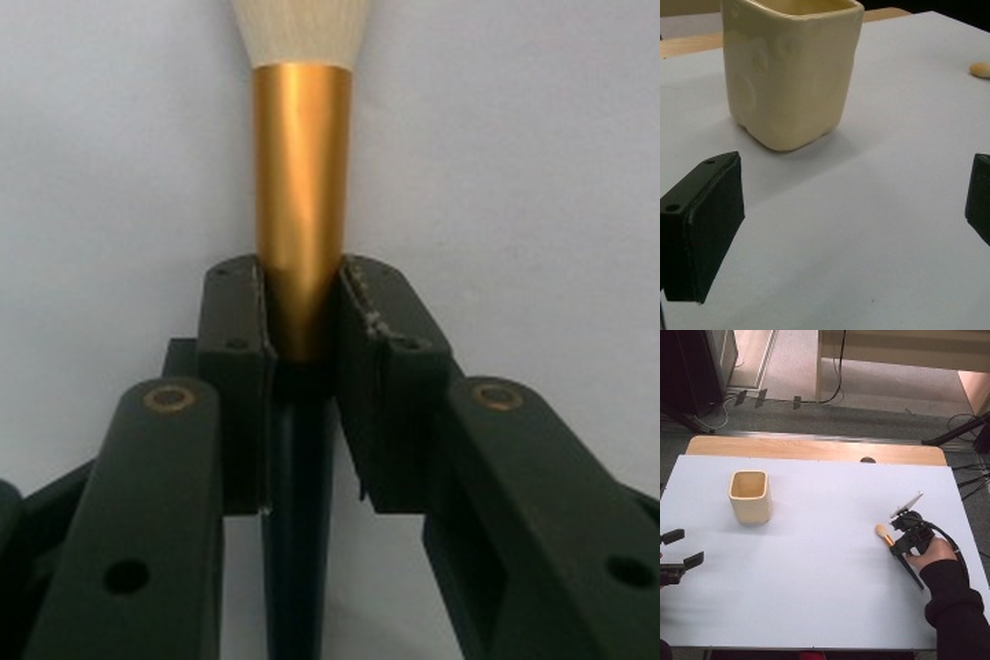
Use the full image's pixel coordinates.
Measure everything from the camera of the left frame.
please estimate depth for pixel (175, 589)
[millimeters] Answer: 46 mm
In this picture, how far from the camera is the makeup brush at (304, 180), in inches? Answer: 3.2 in
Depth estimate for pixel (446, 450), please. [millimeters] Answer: 74 mm
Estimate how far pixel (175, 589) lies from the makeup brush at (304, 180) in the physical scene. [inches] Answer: 2.1 in
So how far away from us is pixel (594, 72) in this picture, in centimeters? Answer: 10.0 cm
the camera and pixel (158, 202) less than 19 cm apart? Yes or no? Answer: Yes
